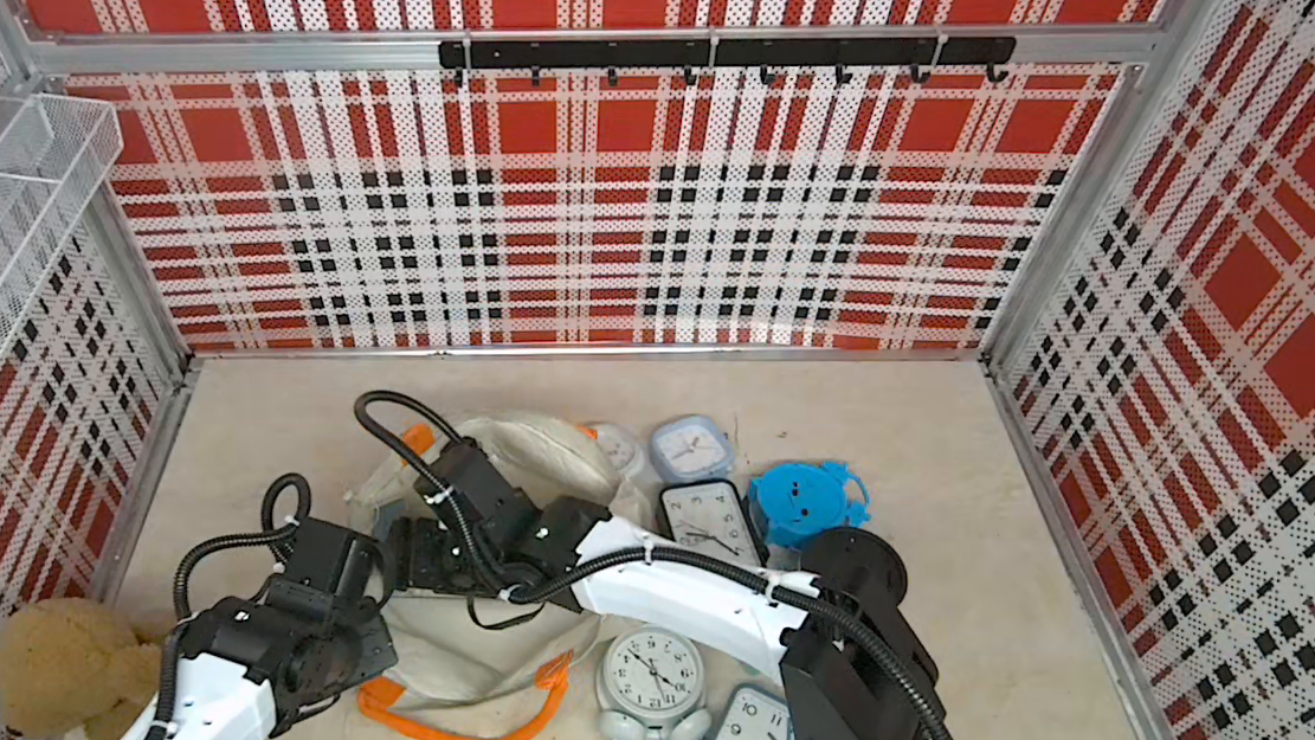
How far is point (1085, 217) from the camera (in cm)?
104.7
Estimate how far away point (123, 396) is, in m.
1.152
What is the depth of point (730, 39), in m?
0.905
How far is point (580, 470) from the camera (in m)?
0.841
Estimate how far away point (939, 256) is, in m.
1.156
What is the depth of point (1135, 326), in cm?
98.4
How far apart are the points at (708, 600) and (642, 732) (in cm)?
32.7
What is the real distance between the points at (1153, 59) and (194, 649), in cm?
106.7
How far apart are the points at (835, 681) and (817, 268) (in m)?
0.796
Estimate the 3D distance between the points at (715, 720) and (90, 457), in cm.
79.9
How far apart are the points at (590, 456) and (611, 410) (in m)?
0.313
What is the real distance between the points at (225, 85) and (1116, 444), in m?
1.100
